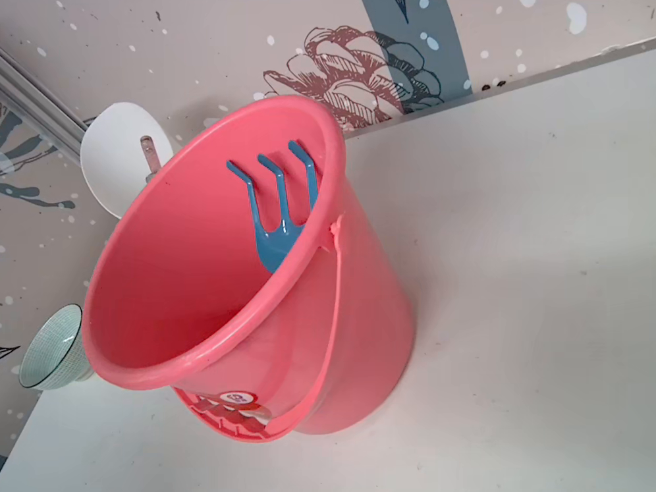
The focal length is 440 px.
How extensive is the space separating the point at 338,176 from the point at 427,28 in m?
0.352

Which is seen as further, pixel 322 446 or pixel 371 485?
pixel 322 446

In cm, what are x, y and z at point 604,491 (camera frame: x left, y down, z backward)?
(-16.2, 13.4, -24.5)

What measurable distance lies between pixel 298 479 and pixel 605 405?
0.762 ft

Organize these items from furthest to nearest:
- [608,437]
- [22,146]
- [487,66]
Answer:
1. [22,146]
2. [487,66]
3. [608,437]

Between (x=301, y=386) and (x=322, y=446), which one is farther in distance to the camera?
(x=322, y=446)

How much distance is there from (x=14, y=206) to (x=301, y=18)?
0.528 meters

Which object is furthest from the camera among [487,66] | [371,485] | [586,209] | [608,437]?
[487,66]

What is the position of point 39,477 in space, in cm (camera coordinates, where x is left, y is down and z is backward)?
(35.9, 27.0, -53.4)

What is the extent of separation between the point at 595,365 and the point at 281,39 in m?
0.487

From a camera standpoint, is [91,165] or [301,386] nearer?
[301,386]

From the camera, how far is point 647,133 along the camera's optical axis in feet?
1.198

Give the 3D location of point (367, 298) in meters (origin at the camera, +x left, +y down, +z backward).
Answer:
(-0.025, 0.032, -0.274)

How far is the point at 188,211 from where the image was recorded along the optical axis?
0.377 meters

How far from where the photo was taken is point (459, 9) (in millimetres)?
494

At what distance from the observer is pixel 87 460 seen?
0.504 metres

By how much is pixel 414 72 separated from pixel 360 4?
95 millimetres

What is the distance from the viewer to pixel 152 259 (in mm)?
360

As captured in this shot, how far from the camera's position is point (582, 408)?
275 millimetres

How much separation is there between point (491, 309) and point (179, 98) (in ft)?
1.808

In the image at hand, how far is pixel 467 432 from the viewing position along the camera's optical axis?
0.996 ft

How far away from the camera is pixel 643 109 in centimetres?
38.0

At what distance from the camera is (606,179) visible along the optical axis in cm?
36.1
